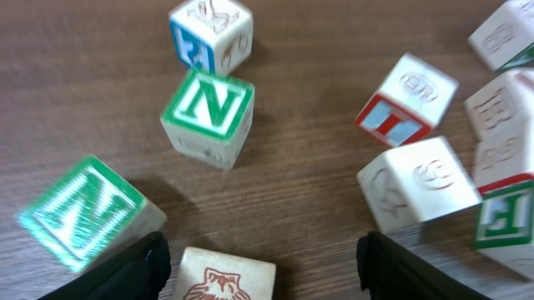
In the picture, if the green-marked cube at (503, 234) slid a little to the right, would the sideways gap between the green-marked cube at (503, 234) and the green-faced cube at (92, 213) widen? yes
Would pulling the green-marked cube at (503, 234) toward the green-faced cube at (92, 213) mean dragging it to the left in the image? yes
